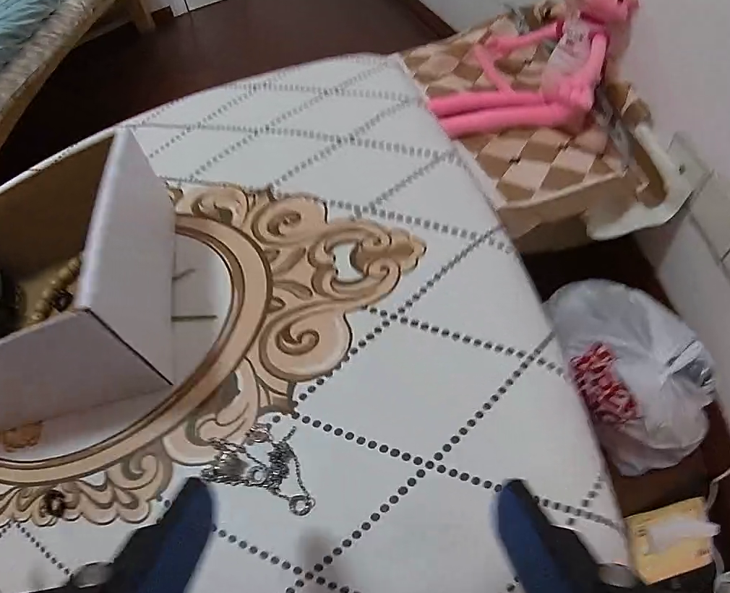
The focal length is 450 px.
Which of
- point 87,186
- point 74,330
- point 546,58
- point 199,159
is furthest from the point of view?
point 546,58

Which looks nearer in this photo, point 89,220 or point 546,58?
point 89,220

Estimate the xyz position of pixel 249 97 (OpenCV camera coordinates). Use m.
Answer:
(-0.090, -0.164, 0.328)

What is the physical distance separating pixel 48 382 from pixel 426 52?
80.4 cm

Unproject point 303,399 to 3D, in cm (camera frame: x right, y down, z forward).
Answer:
(-2.6, 4.3, 18.4)

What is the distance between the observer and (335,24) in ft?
4.74

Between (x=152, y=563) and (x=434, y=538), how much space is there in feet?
0.37

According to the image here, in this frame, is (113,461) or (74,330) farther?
(113,461)

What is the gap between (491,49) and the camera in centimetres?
68.2

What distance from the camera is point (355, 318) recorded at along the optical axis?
0.666ft

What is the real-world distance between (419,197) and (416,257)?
1.70 inches

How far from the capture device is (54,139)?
127.1 cm

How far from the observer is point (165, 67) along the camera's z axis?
1.43 metres

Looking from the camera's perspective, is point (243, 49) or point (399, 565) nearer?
point (399, 565)

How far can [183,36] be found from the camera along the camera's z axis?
1.62m

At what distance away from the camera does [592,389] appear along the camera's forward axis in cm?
46.0

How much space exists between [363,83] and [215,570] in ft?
1.08

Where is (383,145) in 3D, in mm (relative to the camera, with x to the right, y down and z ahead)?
(12, -96, 272)

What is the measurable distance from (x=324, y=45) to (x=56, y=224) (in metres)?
1.38

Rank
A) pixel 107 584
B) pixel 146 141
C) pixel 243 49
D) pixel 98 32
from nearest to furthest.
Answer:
pixel 107 584, pixel 146 141, pixel 243 49, pixel 98 32

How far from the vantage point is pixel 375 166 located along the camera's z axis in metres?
0.26

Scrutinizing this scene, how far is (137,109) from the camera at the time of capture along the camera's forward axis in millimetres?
1258

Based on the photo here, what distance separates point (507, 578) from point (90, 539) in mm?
182
